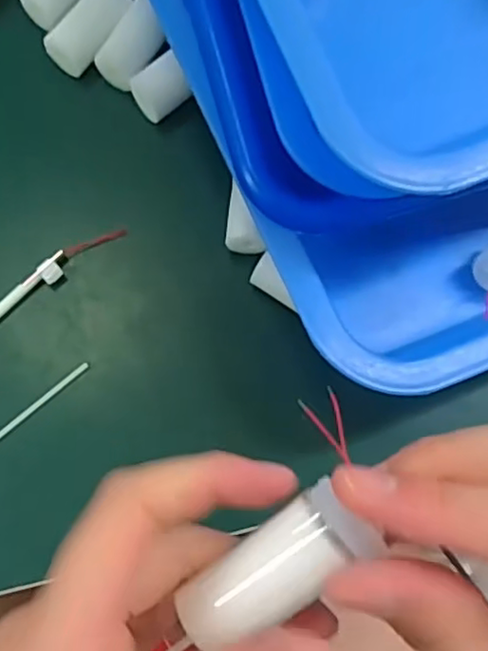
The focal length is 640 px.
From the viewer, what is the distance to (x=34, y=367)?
0.891ft

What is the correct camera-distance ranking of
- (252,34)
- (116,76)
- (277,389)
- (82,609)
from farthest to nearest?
(116,76), (277,389), (252,34), (82,609)

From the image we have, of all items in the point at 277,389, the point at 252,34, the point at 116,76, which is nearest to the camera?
the point at 252,34

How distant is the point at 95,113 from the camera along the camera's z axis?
309 millimetres

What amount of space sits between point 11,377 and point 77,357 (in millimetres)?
30

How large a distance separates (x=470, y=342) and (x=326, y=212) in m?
0.069

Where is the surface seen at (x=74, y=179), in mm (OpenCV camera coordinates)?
(-80, -67, 304)

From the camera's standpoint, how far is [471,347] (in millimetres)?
234

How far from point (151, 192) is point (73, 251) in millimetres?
45

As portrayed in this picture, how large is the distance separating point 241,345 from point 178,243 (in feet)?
0.187

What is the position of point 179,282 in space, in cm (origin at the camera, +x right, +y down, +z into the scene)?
(-2.9, -1.8, 28.4)

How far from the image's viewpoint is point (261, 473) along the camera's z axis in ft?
0.491

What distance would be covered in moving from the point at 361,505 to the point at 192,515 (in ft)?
0.124

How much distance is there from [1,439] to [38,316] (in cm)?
5.7

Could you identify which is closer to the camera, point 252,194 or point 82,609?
point 82,609

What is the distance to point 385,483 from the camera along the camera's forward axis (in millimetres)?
132

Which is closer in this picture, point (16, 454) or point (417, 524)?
point (417, 524)

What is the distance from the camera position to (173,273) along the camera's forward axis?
0.936 feet

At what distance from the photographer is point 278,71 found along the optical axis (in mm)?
233

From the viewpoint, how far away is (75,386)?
0.888 ft

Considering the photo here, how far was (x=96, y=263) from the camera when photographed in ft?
0.944

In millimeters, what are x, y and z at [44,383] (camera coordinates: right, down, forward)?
(-87, 25, 271)

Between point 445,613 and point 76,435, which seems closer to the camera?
point 445,613
